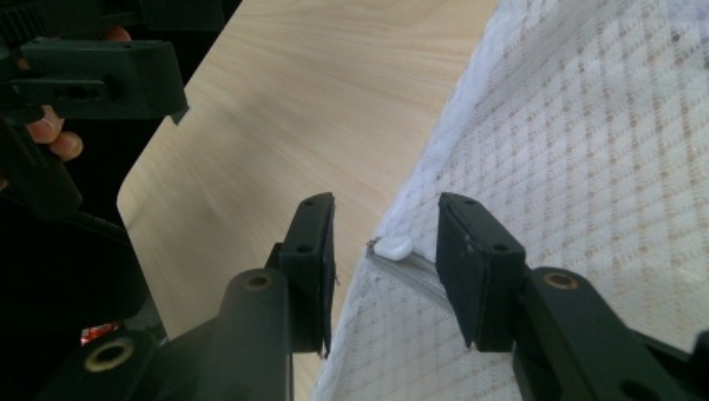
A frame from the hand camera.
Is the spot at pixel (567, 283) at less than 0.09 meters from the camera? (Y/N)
Y

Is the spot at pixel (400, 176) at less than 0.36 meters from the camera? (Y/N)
Y

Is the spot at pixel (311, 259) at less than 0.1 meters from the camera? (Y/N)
Y

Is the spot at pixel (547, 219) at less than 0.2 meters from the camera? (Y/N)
Y

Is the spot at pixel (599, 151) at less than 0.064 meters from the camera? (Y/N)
N

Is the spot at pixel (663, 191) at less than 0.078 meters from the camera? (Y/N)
N

